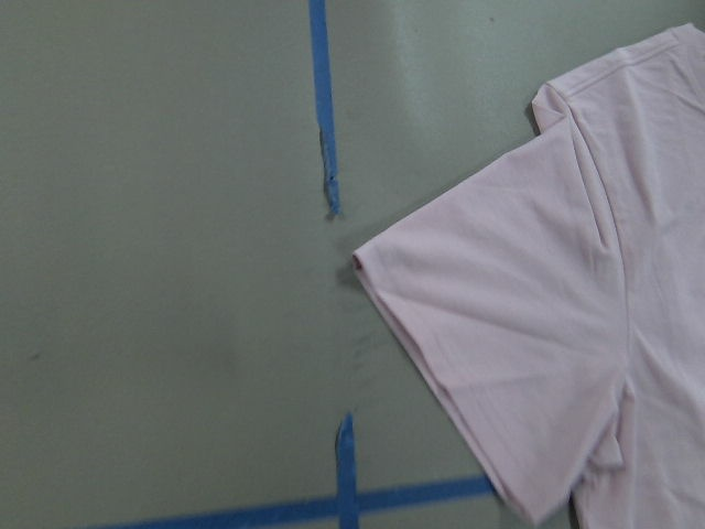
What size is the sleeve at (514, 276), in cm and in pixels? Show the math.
Real size ~ 16.7 cm
Edges: (456, 187), (613, 425)
Size in pixels = sqrt((613 - 456)**2 + (425 - 187)**2) = 285 px
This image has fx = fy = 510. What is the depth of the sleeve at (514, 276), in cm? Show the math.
Distance = focal length * real size / size in pixels = 510 * 16.7 / 285 = 29.9 cm
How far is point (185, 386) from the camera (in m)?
0.249
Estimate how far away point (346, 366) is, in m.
0.270
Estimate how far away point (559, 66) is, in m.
0.351
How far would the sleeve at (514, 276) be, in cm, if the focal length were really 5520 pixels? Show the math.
Distance = focal length * real size / size in pixels = 5520 * 16.7 / 285 = 323.5 cm
